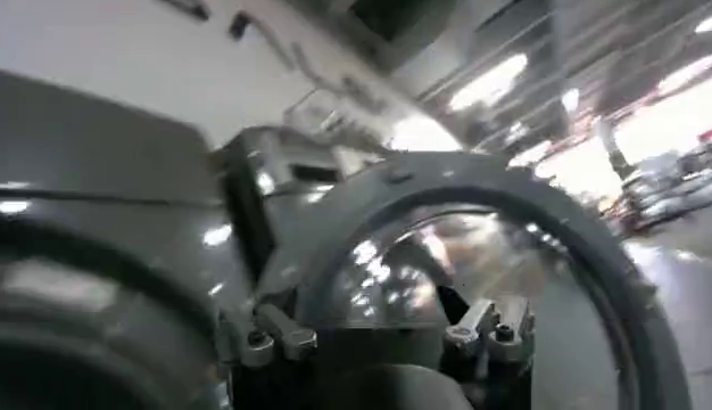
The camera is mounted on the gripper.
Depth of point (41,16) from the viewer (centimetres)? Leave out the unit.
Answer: 123.3
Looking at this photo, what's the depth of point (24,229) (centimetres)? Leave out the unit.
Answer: 31.4
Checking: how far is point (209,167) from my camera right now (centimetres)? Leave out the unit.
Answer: 52.5
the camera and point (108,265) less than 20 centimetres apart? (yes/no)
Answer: no
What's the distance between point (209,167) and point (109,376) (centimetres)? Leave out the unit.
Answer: 28.4
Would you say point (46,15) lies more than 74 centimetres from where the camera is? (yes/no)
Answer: yes
